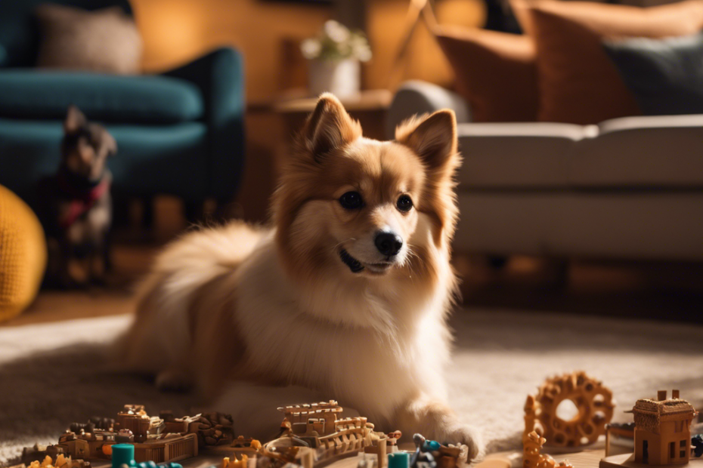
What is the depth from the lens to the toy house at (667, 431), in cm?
212.0
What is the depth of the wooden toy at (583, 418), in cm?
222.2
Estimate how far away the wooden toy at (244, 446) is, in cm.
213.5
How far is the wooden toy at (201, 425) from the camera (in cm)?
218.0
